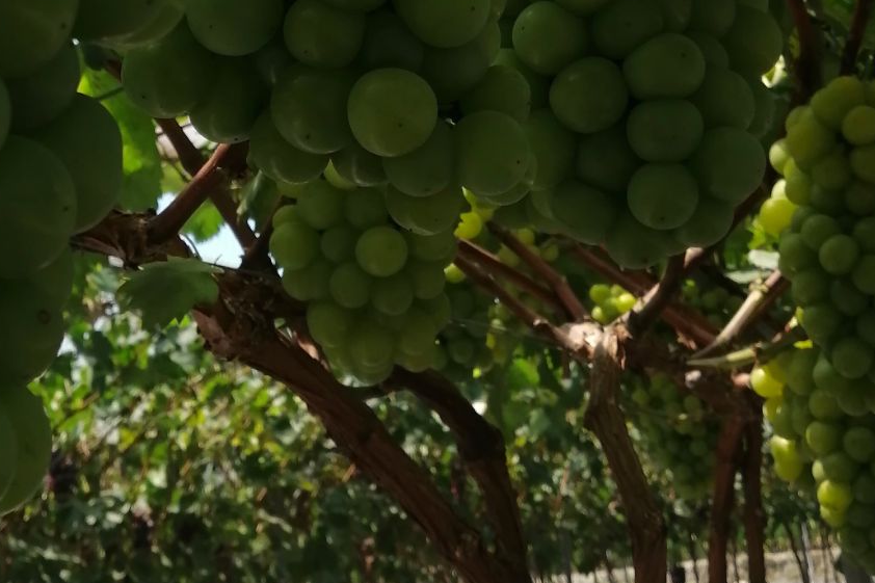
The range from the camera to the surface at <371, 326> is 0.562 m.
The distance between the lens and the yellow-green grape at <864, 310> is 0.855 m.
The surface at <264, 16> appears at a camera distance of 0.416 m.
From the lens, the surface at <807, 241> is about 0.856 m away.
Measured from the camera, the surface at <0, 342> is 0.304 m away.
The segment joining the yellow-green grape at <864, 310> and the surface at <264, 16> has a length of 0.498 m.
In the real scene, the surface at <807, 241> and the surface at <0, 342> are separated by 0.596 m, point to point.
